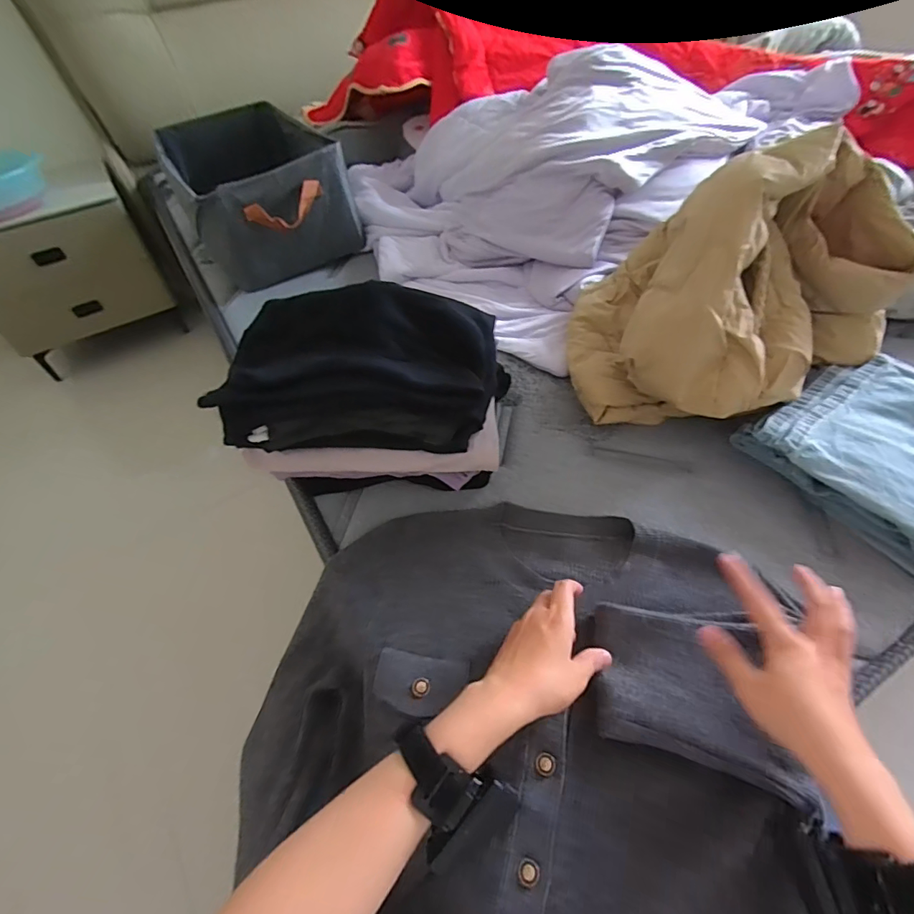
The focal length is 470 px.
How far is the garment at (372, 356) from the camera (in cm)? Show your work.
Edges: (205, 394), (502, 398)
Real size ≈ 33.7 cm
Apparent size = √((502 - 205)² + (398 - 394)²) = 297 px
Depth = focal length · real size / apparent size = 470 · 33.7 / 297 = 53.3 cm
